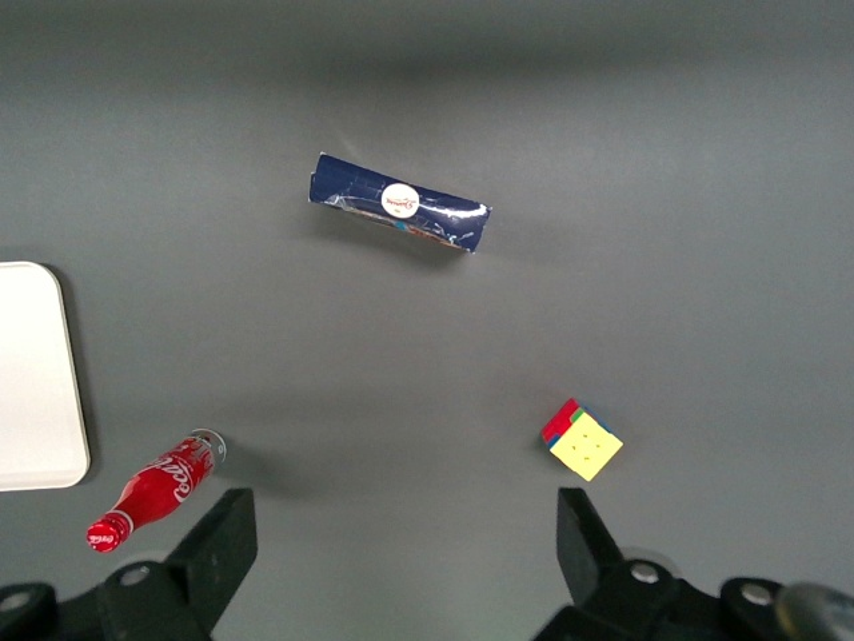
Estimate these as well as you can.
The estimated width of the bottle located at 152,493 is 4.9cm.
